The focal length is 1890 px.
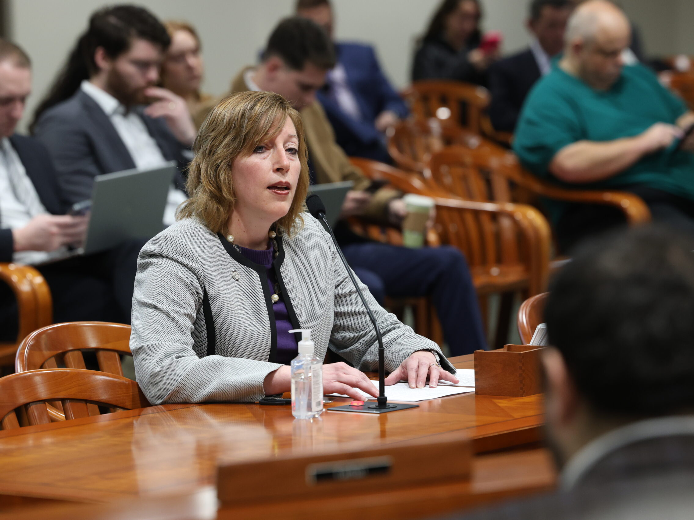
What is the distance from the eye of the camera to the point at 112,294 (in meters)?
6.29

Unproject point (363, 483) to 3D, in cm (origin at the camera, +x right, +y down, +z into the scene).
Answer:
(1, 18, 151)

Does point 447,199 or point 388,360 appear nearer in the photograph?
point 388,360

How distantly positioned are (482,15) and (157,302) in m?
11.0

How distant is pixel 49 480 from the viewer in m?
2.49

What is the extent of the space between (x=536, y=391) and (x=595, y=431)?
201 cm

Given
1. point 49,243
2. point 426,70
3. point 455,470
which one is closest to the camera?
point 455,470

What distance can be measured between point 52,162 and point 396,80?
332 inches

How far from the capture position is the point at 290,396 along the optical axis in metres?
3.45

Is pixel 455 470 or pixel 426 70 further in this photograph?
pixel 426 70

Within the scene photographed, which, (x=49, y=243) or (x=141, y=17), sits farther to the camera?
(x=141, y=17)

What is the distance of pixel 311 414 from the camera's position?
10.1ft

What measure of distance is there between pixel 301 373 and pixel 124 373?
4.77 metres

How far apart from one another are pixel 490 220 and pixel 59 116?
6.19 ft

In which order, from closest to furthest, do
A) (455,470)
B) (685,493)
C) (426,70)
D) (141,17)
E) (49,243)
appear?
(685,493) < (455,470) < (49,243) < (141,17) < (426,70)

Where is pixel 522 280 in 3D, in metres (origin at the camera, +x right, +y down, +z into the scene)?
(0.70, 0.08, 7.55)

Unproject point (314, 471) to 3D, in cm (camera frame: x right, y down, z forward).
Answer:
(-3, 17, 151)

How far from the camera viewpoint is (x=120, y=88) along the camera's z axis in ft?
23.4

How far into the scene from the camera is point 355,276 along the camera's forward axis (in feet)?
12.2

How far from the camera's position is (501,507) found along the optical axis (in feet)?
4.19

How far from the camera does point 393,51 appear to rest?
14920mm

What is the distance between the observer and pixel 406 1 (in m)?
15.0

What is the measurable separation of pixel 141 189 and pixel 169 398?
2609 millimetres
